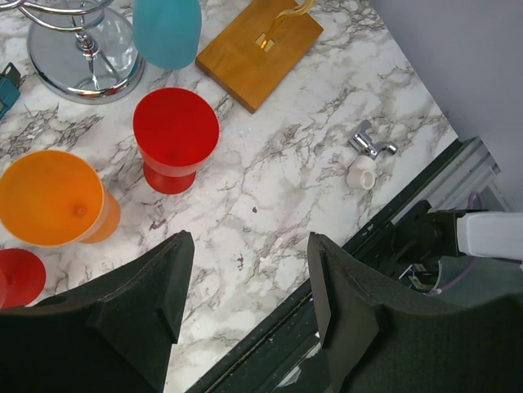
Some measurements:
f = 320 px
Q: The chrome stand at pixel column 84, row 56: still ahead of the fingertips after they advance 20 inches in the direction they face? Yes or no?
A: No
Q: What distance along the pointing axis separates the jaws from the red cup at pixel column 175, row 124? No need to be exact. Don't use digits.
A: Seven inches
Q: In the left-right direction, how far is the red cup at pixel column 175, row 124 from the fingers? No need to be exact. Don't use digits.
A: Left: three inches
